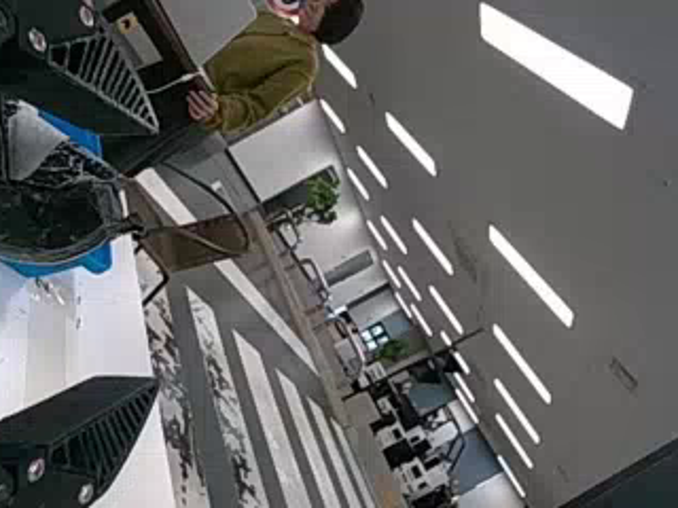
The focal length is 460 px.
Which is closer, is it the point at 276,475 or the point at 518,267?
the point at 276,475

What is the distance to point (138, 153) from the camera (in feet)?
4.726

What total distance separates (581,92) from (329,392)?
519.0cm

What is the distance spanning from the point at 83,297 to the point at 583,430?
244.99 inches

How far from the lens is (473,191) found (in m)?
4.878

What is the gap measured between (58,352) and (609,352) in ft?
14.454

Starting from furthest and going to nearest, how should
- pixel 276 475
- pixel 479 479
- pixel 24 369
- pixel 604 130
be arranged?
pixel 479 479, pixel 276 475, pixel 604 130, pixel 24 369

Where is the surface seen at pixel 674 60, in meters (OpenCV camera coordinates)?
(1.465, -0.849, 2.044)

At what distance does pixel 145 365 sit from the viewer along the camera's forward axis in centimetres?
59.3

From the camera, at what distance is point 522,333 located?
5740 mm

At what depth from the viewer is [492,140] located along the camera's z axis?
3.954 m

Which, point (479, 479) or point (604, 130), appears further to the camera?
point (479, 479)

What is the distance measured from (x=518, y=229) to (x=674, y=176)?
2040 millimetres

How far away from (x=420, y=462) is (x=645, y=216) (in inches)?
295.43

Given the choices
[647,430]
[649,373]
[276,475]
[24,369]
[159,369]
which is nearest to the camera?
[24,369]

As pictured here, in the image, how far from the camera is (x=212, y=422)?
258.5cm

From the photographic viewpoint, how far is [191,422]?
7.699 feet

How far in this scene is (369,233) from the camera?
317.04 inches

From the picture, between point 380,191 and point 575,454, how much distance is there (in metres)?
4.678

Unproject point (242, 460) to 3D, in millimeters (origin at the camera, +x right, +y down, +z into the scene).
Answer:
(-570, 1218, 2688)

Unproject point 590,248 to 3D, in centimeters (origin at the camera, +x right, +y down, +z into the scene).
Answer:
(183.4, -4.0, 341.8)

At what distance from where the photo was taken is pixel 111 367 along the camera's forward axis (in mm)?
519

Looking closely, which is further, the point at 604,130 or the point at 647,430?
the point at 647,430
